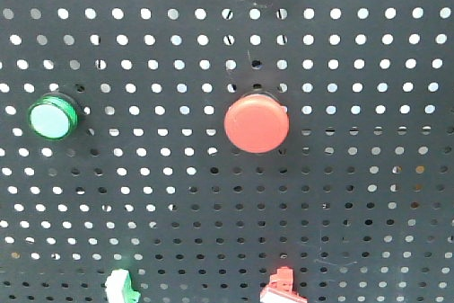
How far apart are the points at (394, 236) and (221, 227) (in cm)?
13.1
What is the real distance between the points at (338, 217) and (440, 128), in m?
0.10
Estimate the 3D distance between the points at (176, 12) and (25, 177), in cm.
16.6
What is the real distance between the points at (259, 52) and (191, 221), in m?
0.14
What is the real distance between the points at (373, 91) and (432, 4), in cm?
6.2
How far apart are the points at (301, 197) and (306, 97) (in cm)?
7.9
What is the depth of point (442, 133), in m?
0.30
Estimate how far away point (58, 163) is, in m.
0.30
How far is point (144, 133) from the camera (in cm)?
29.2
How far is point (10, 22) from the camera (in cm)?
25.9
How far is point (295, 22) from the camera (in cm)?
25.9
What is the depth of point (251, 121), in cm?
26.2
